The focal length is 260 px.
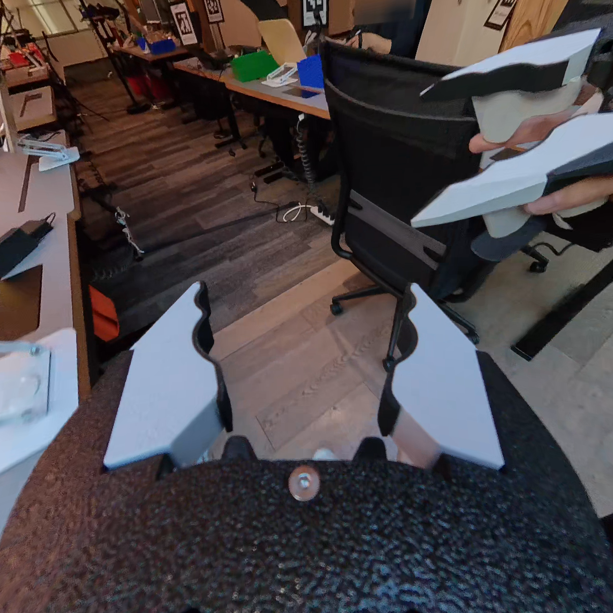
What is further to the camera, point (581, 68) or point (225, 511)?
point (581, 68)

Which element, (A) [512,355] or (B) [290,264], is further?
(B) [290,264]

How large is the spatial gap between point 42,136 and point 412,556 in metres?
2.371

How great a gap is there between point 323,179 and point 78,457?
8.346 ft

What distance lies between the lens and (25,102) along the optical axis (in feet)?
6.014

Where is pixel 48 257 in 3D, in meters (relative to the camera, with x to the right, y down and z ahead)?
(-0.682, -0.129, 0.678)

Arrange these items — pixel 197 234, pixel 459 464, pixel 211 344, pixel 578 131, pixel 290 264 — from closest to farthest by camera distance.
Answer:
pixel 459 464
pixel 211 344
pixel 578 131
pixel 290 264
pixel 197 234

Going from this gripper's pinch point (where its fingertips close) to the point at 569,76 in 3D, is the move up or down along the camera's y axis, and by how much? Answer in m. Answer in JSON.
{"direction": "up", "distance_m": 0.126}

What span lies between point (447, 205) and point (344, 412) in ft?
3.398

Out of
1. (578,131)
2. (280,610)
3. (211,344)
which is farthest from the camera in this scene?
(578,131)

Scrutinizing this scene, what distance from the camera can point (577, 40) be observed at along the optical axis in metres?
0.154

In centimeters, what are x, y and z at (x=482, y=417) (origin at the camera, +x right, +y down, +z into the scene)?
(4.5, 2.9, 6.6)

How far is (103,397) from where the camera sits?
70 mm

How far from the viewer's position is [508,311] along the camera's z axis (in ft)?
4.145

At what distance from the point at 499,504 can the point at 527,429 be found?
0.075ft

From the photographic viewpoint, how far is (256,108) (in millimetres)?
1814

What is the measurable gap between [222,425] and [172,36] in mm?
5068

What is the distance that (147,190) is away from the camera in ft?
8.481

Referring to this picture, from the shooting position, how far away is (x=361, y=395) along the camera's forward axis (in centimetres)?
109.3

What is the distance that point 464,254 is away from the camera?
701 millimetres

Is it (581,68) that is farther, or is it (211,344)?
(581,68)

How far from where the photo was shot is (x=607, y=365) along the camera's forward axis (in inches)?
41.74

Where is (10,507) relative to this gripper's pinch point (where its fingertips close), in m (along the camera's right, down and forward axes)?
(-0.379, 0.272, 0.177)

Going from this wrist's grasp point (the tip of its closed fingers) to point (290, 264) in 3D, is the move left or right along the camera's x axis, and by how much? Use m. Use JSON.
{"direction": "left", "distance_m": 0.102}

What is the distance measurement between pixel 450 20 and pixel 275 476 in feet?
15.866

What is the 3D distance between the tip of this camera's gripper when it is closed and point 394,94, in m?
0.570

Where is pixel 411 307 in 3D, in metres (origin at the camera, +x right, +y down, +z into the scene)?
(0.045, 0.000, 0.109)
